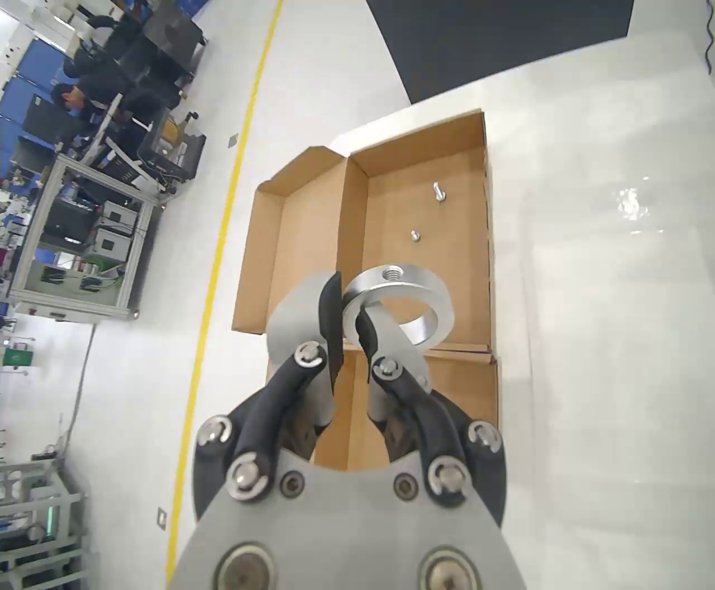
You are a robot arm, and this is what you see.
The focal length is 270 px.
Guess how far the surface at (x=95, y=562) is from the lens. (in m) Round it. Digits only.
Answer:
2.1
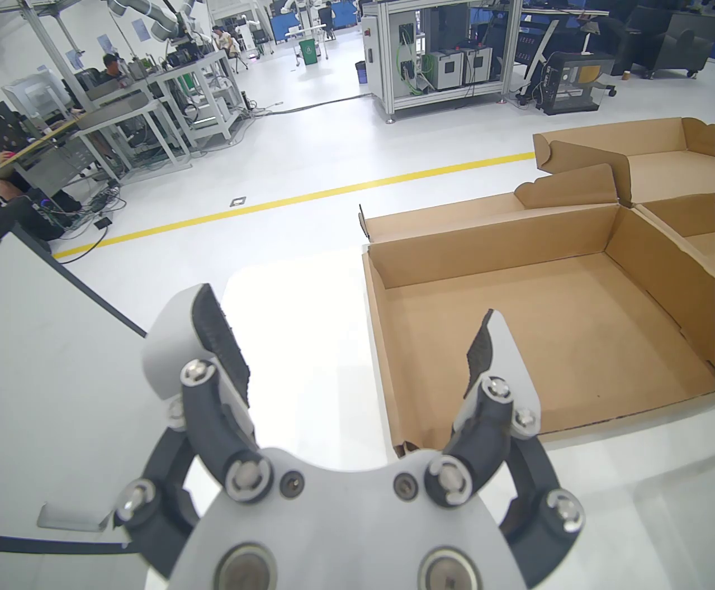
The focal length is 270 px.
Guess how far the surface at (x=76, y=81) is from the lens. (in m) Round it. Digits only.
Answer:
2.4
